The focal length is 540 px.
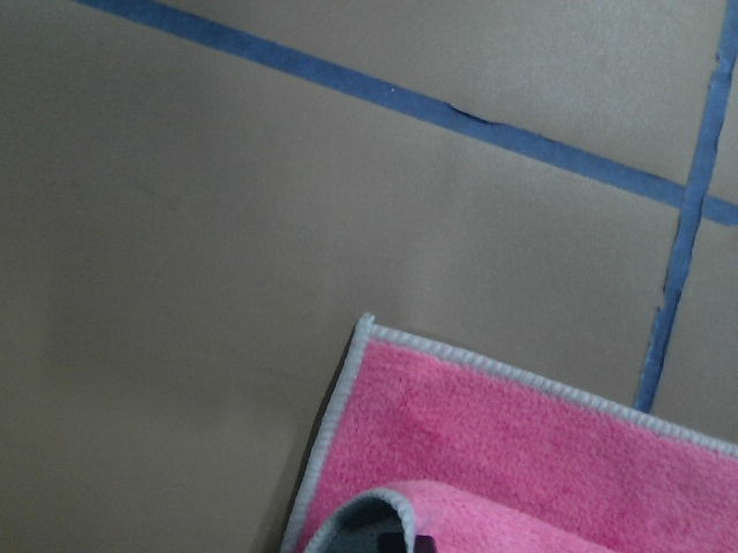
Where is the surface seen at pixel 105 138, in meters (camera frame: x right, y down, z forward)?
(-0.099, -0.053, 0.202)

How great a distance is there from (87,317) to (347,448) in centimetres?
10.8

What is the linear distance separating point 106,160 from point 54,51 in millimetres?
46

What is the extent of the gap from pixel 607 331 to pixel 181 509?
7.07 inches

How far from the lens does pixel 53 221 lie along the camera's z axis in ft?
0.65

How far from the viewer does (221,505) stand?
0.20 metres

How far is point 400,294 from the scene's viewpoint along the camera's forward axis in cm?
21.1

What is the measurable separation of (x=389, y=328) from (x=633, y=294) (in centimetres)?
10.3

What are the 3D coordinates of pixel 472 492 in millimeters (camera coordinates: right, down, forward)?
(39, 81, 205)

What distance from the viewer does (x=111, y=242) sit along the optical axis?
0.20 m

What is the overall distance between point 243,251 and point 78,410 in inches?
3.27

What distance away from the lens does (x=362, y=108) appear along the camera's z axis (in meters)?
0.21

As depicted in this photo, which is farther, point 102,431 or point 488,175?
point 488,175

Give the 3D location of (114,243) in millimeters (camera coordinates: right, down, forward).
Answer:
(-95, -13, 200)

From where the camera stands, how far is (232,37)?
0.686 ft

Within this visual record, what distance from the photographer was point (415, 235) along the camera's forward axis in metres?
0.21

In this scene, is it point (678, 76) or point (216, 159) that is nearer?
point (216, 159)

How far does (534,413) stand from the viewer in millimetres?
212

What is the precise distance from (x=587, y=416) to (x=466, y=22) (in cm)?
16.7

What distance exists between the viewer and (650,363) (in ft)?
0.72
